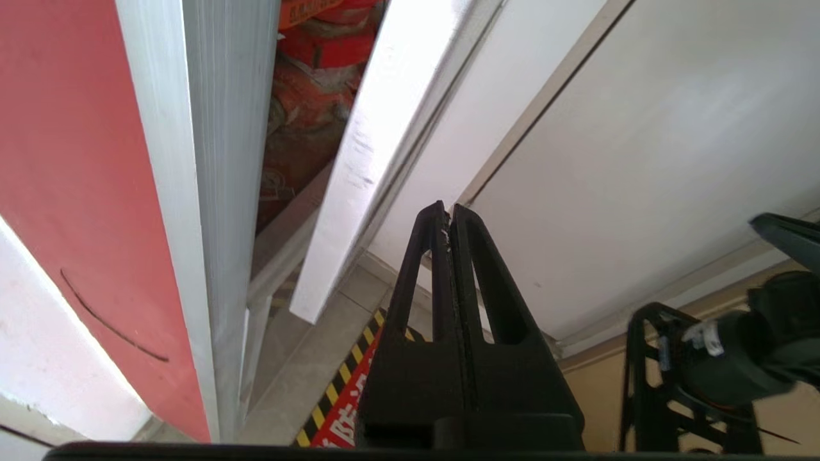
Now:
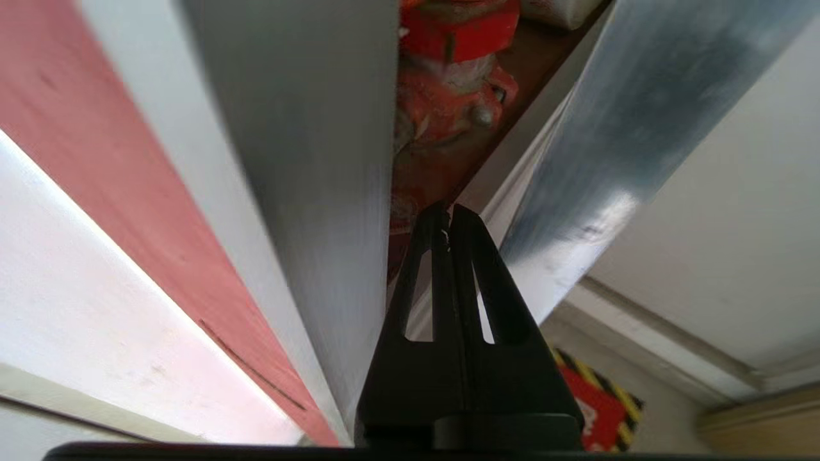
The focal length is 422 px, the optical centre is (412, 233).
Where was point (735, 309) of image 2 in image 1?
[544, 292]
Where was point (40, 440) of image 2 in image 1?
out of view
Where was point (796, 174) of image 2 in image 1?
[582, 188]
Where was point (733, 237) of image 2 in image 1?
[543, 234]
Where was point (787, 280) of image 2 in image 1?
[577, 269]
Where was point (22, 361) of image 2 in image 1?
out of view
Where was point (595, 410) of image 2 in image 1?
hidden
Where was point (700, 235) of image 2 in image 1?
[522, 231]
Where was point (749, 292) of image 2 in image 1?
[553, 279]
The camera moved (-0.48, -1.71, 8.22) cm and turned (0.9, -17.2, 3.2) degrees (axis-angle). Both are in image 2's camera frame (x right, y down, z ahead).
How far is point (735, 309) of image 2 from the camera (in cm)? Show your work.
Same point in image 1: (544, 292)
Lens distortion: small
Corrected for the turn = (544, 292) rotated by (-0.9, 17.2, -3.2) degrees = (707, 296)
Disparity in x = 707 - 735 = -28 px
Pixels from centre = 707 - 412 = 295 px
Depth = (focal length * move right - pixels from centre * move ahead) / disparity = (422 * (-0.48) - 295 * 8.22) / (-28) = (-202.56 - 2424.9) / (-28) = -2627.46 / (-28) = 93.8 cm
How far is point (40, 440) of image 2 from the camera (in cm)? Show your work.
Same point in image 1: out of view, so can't triangulate
Estimated depth ~ 32.7 cm
